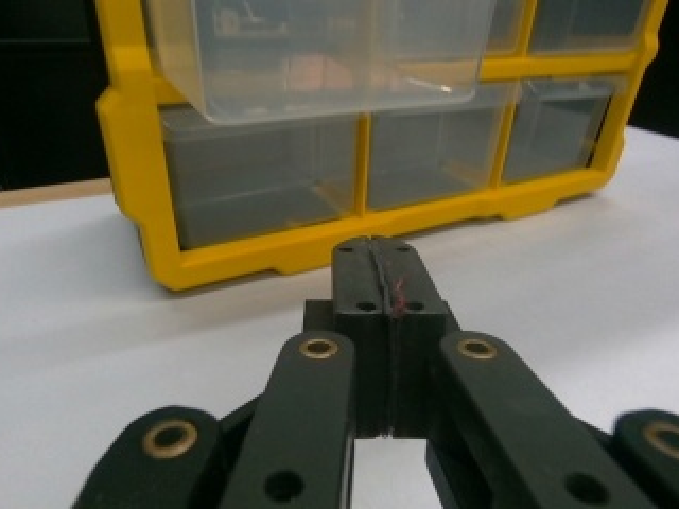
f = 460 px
Question: Okay, the spot at column 431, row 49 versus the spot at column 540, row 26: which one's closer to the camera? Reply in plain English.
Answer: Out of the spot at column 431, row 49 and the spot at column 540, row 26, closest to the camera is the spot at column 431, row 49.

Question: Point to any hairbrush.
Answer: I can't see the hairbrush here.

Question: If I'm looking through this camera, how far away is the spot at column 486, row 104? Roughly is fine. Reply in plain English.
Answer: The distance between the lens and the spot at column 486, row 104 is 31cm.

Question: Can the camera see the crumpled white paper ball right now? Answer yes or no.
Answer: no

Question: What's the distance to the drawer located at column 332, row 54 from the camera position? Roughly is fine. Reply in plain English.
Answer: From the viewpoint of this photo, the drawer located at column 332, row 54 is 17cm away.

